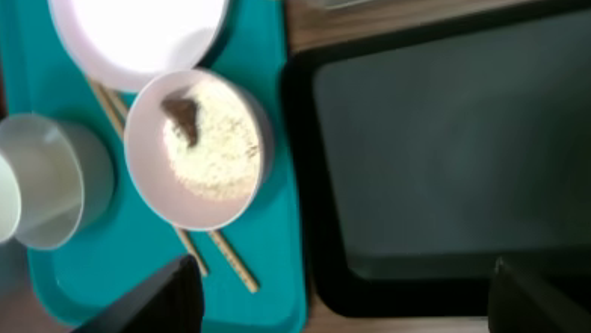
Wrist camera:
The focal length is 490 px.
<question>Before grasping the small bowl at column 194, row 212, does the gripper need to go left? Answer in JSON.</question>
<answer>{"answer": true}</answer>
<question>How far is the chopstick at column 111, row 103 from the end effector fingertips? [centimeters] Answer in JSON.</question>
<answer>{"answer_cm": 40.3}</answer>
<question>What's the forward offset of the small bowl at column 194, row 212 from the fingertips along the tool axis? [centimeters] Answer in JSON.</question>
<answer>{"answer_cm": 22.6}</answer>
